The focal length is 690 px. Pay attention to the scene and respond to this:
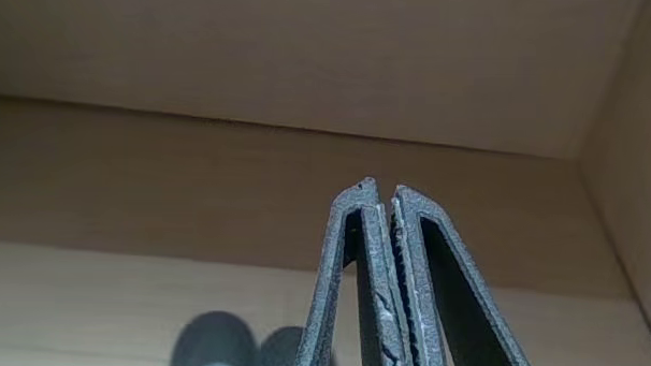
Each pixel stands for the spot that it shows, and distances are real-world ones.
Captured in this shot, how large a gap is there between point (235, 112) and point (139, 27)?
0.23 metres

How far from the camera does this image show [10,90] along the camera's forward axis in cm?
131.0

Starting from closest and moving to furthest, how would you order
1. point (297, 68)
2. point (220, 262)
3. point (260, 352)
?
1. point (260, 352)
2. point (220, 262)
3. point (297, 68)

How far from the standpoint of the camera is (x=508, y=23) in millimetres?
1223

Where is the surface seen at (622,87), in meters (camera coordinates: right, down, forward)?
(0.518, -0.166, 1.213)

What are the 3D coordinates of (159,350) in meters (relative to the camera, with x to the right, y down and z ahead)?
(-0.219, 0.221, 0.899)

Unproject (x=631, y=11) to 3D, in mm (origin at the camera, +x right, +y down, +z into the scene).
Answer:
(526, -295, 1203)

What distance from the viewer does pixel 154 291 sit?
977 mm

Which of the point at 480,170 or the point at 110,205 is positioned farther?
the point at 480,170

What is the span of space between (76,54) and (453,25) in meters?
0.67

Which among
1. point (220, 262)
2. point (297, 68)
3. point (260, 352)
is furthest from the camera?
point (297, 68)

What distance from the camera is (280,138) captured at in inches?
51.66

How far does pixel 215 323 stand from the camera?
0.90 metres

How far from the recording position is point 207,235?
1.08 m

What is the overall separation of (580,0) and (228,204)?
2.268ft

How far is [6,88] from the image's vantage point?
4.288ft

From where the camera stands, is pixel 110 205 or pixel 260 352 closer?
pixel 260 352

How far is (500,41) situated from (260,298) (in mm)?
631

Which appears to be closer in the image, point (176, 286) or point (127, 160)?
point (176, 286)

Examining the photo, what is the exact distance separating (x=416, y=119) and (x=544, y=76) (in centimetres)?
24.5

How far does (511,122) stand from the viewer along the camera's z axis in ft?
4.37

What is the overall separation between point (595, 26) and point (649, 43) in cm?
10.9

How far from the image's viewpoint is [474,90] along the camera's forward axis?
4.253ft
